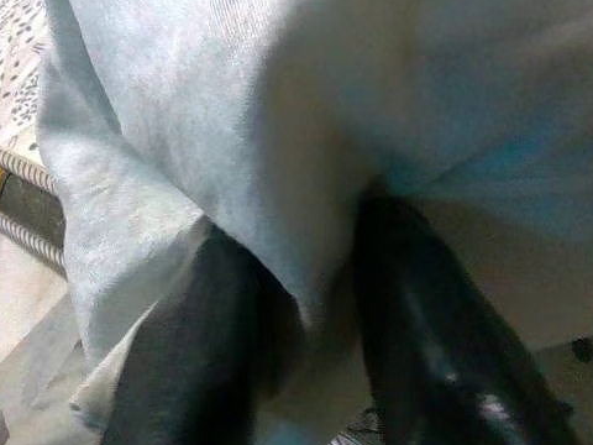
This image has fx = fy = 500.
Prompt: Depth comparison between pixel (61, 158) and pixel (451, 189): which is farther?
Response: Pixel (61, 158) lies farther out.

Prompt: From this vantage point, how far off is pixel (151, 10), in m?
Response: Close to 0.079m.

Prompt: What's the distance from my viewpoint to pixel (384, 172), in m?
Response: 0.078m, roughly.

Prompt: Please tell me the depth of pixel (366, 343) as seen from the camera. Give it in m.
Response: It's about 0.073m away.

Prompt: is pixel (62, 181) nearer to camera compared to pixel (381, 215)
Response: no

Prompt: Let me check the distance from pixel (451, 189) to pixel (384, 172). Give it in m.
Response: 0.013m or so.

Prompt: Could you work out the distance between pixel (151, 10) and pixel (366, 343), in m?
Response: 0.062m

